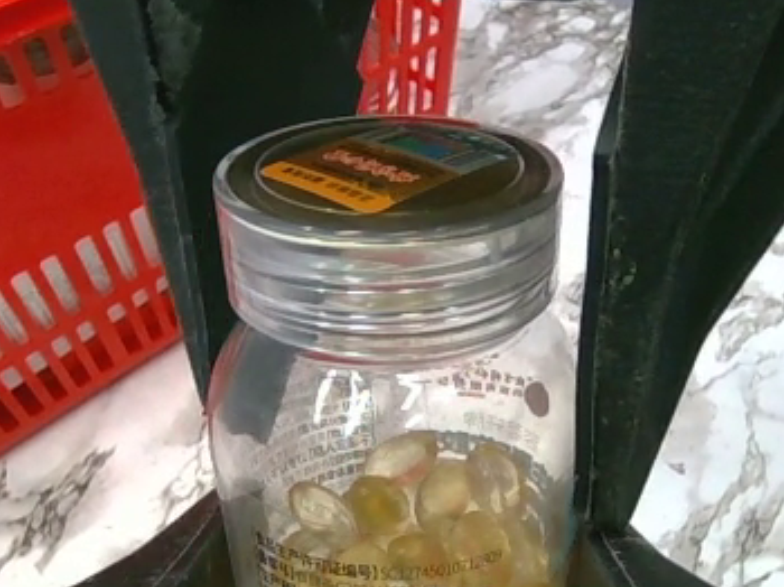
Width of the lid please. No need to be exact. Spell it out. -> Thirty-six millimetres
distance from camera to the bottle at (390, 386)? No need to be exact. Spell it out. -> Ninety-five millimetres
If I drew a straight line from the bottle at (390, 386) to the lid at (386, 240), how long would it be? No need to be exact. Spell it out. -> Seventeen millimetres
